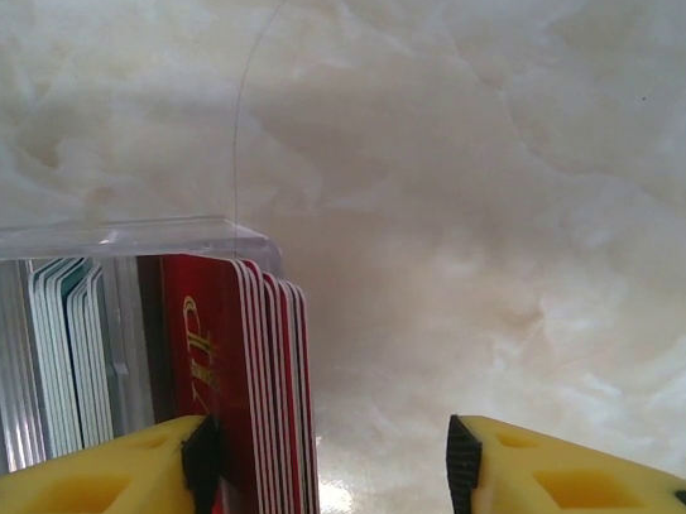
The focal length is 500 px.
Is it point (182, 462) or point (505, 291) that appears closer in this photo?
point (182, 462)

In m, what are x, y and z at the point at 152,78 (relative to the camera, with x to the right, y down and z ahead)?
(-0.056, -0.052, 0.144)

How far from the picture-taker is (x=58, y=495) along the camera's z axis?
0.223 ft

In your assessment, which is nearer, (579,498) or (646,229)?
(579,498)

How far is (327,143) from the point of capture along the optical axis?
5.77 inches

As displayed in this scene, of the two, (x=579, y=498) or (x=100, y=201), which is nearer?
(x=579, y=498)

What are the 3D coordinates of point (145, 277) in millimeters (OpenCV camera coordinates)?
(-41, 4, 102)

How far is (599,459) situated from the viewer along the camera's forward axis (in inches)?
2.86

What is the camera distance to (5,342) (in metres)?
0.100

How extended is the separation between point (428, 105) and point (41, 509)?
0.130 meters

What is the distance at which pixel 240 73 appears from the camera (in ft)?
0.472

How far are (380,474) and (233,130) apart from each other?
0.117 meters

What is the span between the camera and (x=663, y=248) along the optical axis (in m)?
0.152

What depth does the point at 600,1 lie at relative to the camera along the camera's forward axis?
0.466ft

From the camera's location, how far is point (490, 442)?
7.8 centimetres

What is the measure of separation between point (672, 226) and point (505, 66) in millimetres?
70

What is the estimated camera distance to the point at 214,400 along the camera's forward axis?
3.62 inches

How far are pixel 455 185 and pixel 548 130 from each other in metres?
0.031

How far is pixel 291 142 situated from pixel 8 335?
0.087 meters

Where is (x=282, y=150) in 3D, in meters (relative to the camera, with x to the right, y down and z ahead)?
(-0.018, -0.031, 0.147)

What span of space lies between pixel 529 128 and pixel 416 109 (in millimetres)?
34
